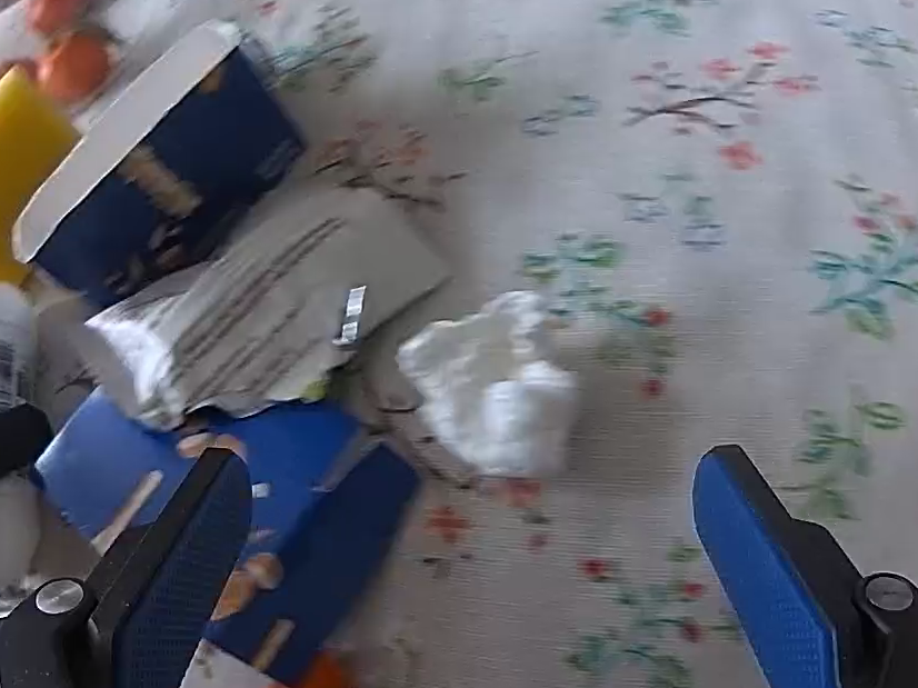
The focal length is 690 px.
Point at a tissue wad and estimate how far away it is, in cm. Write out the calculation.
Position in the image: (494, 385)
Edges: (463, 316), (532, 478)
Span in the image = √((532 - 463)² + (478 - 316)²) = 176 px
Real span ≈ 4.1 cm
Distance from the camera = focal length · real span / span in the image = 690 · 4.1 / 176 = 16.1 cm
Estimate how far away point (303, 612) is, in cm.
14.4
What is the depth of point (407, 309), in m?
0.194
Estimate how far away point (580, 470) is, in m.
0.160
